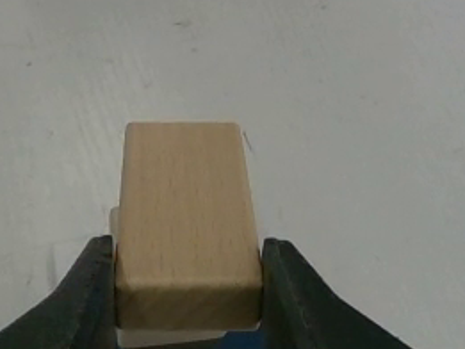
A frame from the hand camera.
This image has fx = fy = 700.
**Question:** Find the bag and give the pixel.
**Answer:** Not in the image

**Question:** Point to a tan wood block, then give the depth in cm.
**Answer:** (187,216), 15.2cm

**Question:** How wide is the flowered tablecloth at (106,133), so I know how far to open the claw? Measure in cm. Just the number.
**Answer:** Flowered tablecloth not found

